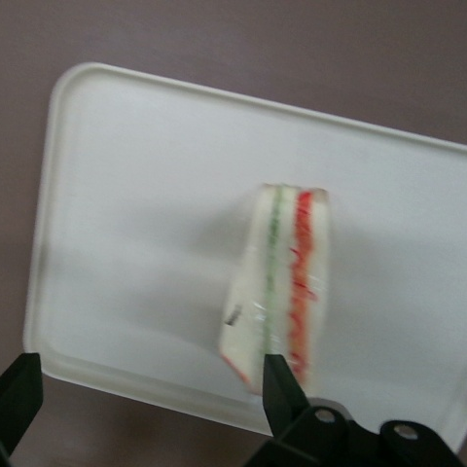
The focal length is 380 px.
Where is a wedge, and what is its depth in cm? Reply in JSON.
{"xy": [283, 288], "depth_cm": 26.1}
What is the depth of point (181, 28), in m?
0.266
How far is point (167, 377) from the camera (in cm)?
33.6
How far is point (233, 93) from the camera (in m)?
0.269
